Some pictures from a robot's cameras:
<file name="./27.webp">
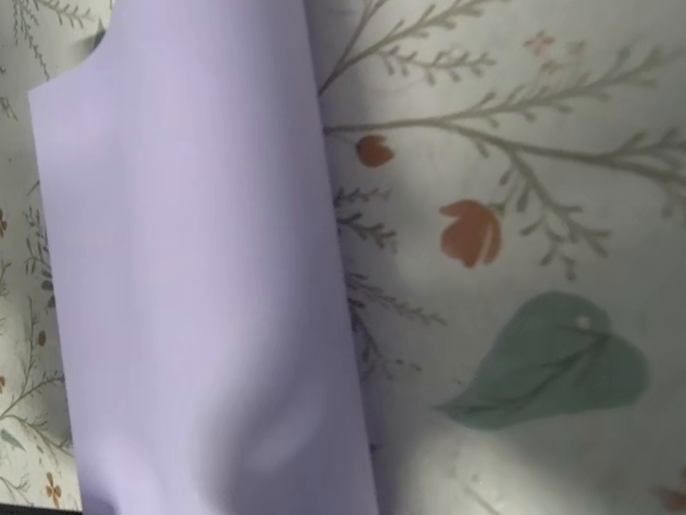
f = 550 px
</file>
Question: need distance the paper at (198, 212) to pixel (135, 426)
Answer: 5.2 cm

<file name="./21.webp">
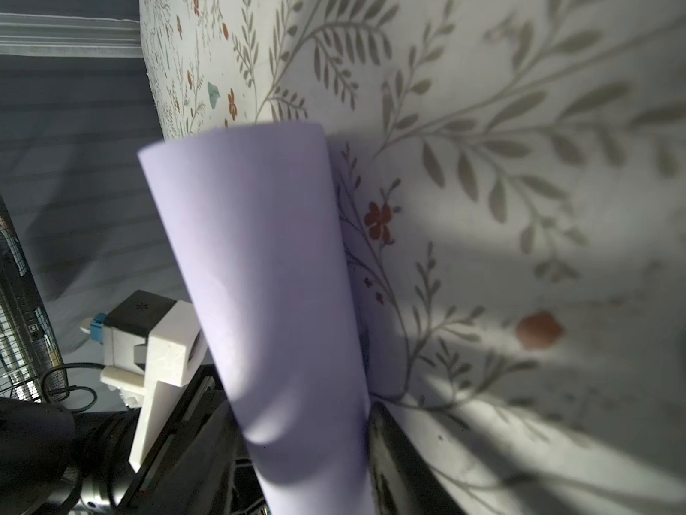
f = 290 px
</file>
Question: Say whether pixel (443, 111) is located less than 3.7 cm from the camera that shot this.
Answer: no

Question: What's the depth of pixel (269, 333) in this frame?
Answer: 7.0 cm

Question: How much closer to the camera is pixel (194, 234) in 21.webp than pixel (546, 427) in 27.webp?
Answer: 4.6 cm

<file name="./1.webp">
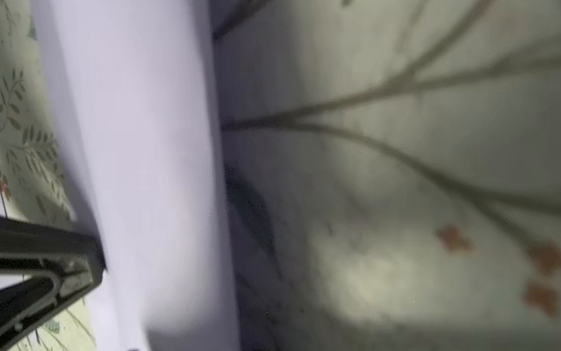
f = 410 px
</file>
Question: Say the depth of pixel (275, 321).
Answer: 9.5 cm

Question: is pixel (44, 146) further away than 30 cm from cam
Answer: no

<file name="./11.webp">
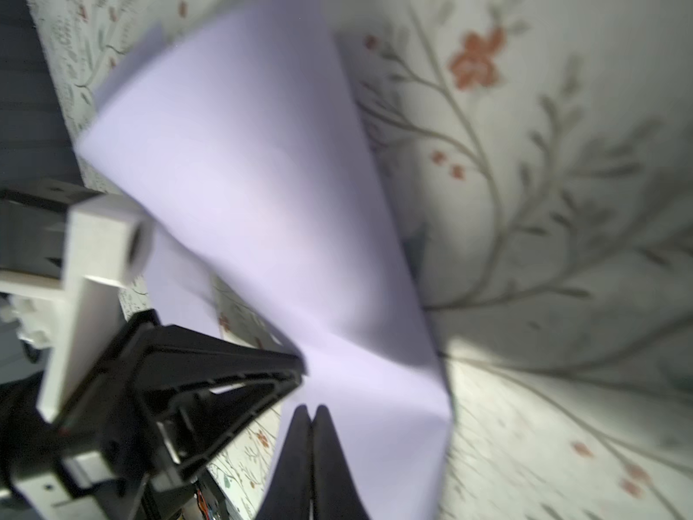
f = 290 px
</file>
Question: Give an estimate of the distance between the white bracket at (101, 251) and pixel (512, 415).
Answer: 15.1 cm

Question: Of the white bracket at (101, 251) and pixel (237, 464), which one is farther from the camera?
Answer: pixel (237, 464)

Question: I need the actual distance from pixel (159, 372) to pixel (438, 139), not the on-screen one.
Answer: 14.5 cm

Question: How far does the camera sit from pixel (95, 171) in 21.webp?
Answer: 54.6 cm

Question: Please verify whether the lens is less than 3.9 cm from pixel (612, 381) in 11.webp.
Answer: no

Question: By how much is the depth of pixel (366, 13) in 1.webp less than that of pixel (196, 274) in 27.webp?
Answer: 4.5 cm

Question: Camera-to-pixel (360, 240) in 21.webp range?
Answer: 10.8 cm

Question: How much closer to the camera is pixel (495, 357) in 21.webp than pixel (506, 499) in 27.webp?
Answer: 3.8 cm

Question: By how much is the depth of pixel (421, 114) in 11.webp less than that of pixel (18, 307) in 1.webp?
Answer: 3.1 cm

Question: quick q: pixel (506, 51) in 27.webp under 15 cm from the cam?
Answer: yes

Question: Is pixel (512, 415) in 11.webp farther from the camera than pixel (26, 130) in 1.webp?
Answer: no

